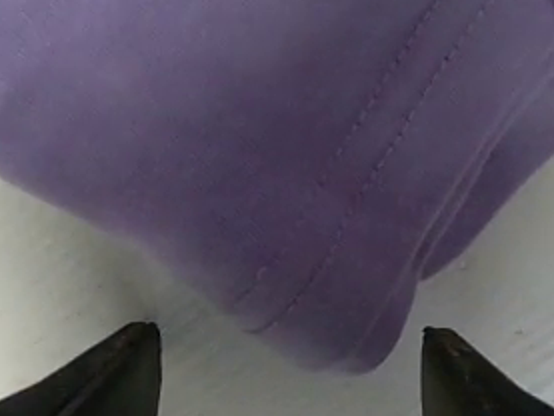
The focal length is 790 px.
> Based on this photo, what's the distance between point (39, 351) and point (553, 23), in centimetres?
11.0
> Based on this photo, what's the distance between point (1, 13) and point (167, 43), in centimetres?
2.5
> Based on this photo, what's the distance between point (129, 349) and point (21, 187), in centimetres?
3.3
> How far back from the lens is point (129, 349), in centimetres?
13.0
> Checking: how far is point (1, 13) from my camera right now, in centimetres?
12.0
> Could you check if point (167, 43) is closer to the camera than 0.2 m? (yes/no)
Yes
